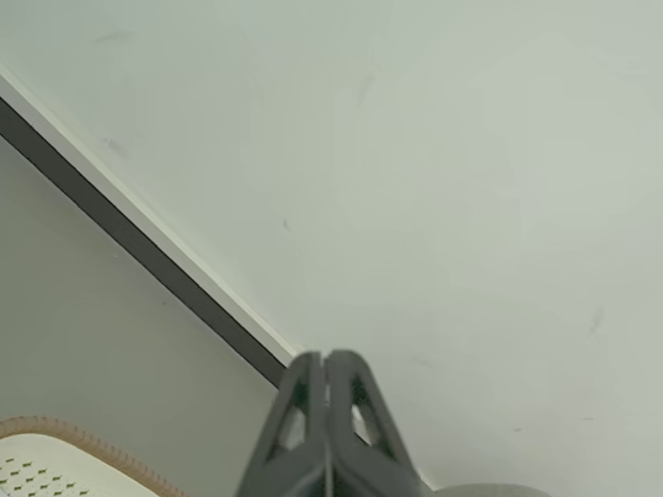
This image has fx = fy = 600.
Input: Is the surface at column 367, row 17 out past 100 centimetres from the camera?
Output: Nope
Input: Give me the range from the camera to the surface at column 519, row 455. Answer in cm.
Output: 93.3
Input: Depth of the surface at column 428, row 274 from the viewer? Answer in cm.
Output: 77.3
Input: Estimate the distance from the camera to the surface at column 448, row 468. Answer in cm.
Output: 96.6
